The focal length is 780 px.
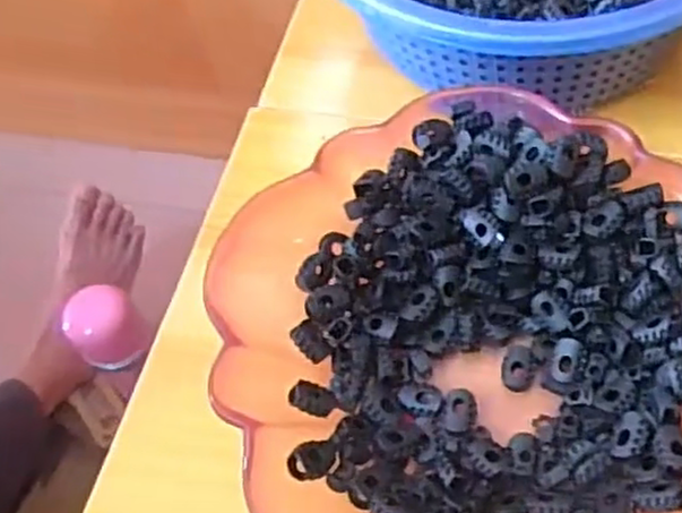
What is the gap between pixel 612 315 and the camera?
1.193 ft

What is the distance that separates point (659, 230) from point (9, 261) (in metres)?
1.245

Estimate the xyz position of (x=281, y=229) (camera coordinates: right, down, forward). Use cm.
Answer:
(-2.7, -1.3, 39.7)

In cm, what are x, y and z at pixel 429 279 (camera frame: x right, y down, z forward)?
(4.7, 1.2, 40.1)

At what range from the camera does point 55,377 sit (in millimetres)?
888

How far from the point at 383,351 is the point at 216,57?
0.578 meters

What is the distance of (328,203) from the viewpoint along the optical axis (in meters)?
0.408

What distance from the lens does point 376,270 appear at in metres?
0.406

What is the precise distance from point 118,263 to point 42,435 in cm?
20.3

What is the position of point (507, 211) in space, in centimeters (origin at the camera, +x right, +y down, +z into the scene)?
(8.5, -2.3, 38.5)

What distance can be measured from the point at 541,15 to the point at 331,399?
0.712 ft

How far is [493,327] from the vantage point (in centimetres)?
38.6

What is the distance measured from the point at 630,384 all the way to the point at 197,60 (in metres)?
0.658

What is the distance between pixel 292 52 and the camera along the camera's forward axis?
0.537 m

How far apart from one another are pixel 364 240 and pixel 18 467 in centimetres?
59.9

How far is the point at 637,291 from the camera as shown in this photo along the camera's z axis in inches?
14.11

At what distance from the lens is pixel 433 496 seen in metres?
0.338

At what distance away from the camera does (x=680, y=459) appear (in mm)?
307
